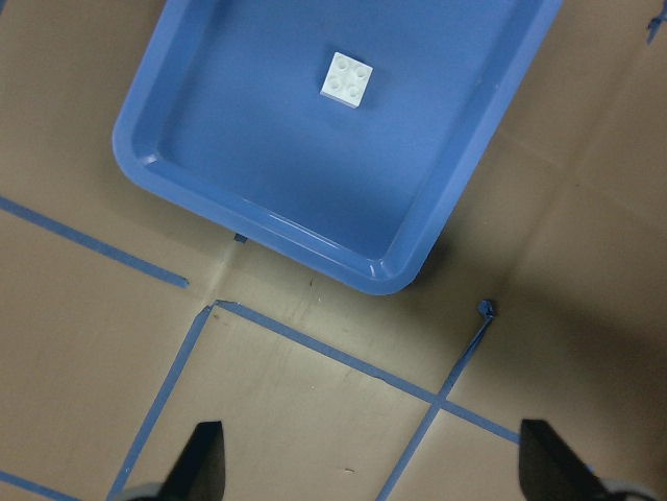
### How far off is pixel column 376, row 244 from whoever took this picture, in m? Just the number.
0.433

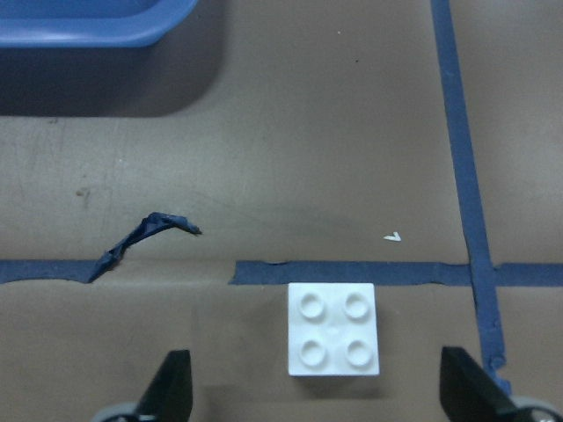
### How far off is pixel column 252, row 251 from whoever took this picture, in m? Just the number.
0.174

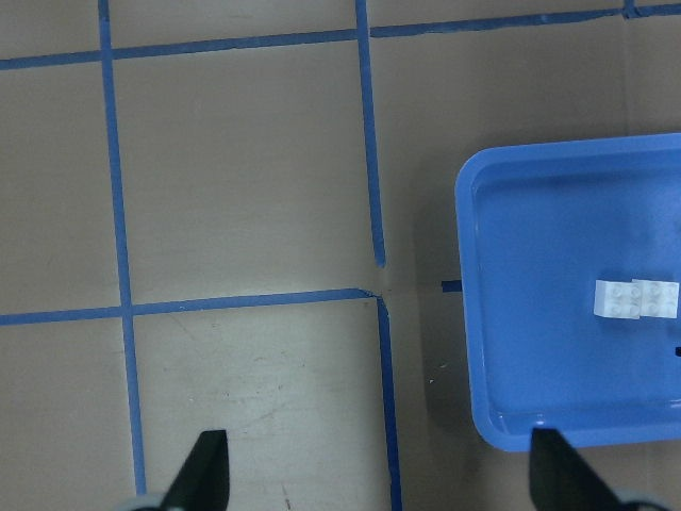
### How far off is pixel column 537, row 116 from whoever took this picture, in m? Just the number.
0.457

